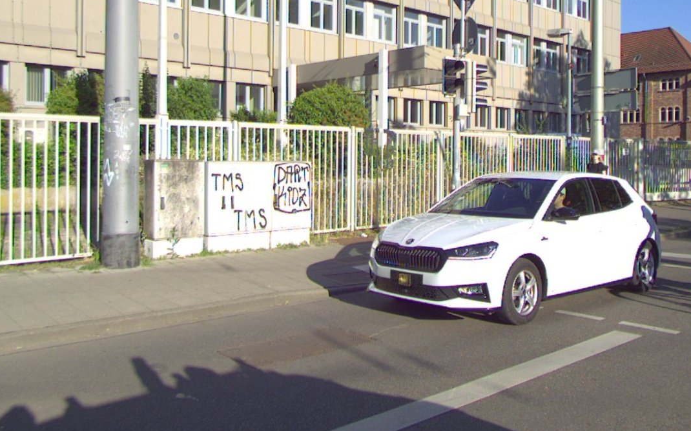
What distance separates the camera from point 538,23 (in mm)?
47187

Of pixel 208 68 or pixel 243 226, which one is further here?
pixel 208 68

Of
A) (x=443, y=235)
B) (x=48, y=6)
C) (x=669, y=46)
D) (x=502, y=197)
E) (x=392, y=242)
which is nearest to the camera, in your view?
(x=443, y=235)

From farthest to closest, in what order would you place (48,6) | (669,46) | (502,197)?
1. (669,46)
2. (48,6)
3. (502,197)

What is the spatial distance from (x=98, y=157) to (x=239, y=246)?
8.12 feet

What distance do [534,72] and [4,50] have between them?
36.0 meters

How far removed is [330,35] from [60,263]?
27.3 m

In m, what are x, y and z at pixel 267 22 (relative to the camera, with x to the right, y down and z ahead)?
(-3.89, -9.18, 30.81)

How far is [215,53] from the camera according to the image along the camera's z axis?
28890mm

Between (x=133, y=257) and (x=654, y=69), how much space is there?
80.8 meters

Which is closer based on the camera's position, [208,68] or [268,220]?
[268,220]

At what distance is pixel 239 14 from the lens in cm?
3003

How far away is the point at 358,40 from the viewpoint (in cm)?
3497

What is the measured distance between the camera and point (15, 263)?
848 centimetres

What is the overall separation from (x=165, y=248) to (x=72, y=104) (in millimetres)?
5405

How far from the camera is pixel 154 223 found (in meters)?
8.96

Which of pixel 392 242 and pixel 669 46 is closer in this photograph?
pixel 392 242

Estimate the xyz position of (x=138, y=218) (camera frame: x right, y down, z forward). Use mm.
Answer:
(-3033, 43, 9341)

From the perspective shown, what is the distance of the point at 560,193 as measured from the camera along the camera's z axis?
6.90 m

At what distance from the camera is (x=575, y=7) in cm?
5173

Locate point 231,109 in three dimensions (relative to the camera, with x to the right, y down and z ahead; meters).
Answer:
(-5.38, -4.79, 29.67)

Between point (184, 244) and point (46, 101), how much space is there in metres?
6.37

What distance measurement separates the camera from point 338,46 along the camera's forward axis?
1339 inches
